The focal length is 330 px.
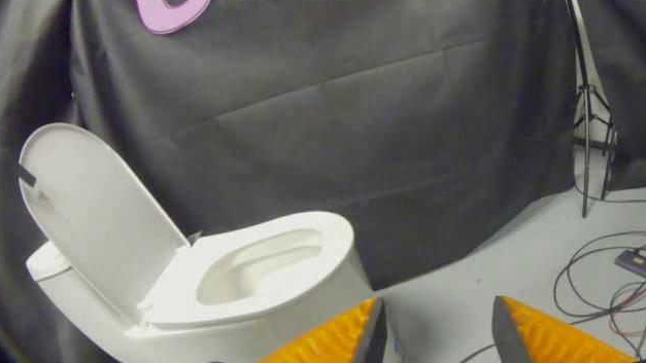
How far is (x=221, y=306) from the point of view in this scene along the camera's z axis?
51.2 centimetres

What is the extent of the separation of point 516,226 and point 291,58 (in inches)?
36.83

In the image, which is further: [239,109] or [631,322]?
[239,109]

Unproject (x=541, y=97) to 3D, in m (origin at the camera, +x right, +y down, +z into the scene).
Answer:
(0.653, -0.300, 0.823)

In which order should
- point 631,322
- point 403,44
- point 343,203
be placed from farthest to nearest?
point 343,203
point 403,44
point 631,322

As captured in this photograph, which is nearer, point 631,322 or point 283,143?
point 631,322

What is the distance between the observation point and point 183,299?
54.6 cm

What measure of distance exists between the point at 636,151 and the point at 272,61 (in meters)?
1.243

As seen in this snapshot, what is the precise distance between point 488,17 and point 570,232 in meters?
0.802

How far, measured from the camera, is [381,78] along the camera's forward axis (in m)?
0.776

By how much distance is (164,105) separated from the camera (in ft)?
2.776

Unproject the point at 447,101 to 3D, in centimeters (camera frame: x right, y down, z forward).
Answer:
(31.1, -23.7, 78.3)

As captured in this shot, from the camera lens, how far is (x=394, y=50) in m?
0.754

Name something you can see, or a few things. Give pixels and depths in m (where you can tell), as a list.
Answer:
- thin tripod stand [588,118]: 0.856 m
- white toilet [259,293]

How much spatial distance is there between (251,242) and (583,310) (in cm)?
81.9

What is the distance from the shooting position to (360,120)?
81.6 cm

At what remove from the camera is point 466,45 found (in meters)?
0.723

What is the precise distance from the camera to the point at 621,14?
0.551 m
